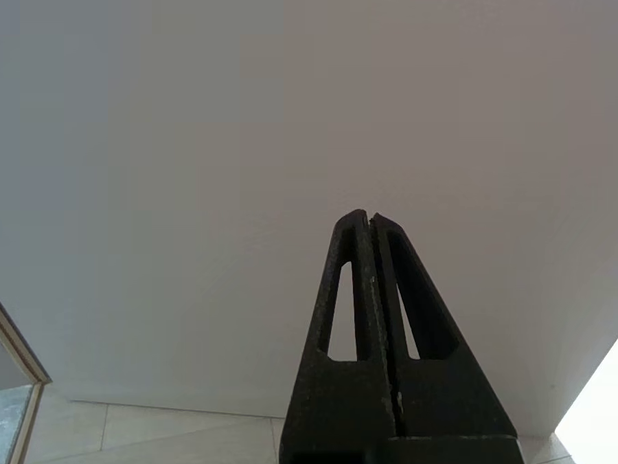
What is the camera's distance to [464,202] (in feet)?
1.64

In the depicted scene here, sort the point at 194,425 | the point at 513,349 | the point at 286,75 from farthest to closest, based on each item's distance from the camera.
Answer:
the point at 194,425
the point at 513,349
the point at 286,75

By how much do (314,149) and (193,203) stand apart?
16.5 centimetres

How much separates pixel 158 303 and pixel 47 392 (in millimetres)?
415

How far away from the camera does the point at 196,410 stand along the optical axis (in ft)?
2.77

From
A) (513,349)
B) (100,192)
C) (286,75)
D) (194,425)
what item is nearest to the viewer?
(286,75)

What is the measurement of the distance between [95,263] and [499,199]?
529mm

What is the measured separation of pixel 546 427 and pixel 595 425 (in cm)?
14.4

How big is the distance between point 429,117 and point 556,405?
1.941ft

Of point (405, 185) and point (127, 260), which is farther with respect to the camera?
point (127, 260)

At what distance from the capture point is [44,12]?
1.379ft

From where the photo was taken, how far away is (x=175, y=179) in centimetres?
52.0

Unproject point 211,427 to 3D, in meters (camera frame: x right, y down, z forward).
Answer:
(-0.180, 0.366, 0.825)

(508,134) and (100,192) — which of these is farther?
(100,192)

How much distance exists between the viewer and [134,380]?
800mm

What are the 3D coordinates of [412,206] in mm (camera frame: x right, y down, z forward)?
(122, -29, 510)

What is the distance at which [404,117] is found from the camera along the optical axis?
446 millimetres

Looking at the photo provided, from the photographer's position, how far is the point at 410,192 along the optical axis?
0.50 metres

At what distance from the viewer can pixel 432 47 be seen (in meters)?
0.40

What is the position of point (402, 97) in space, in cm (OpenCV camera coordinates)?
(9.2, -13.1, 43.3)

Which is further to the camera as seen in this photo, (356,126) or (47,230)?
(47,230)

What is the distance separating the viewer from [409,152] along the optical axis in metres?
0.47

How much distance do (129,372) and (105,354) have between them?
0.190 feet
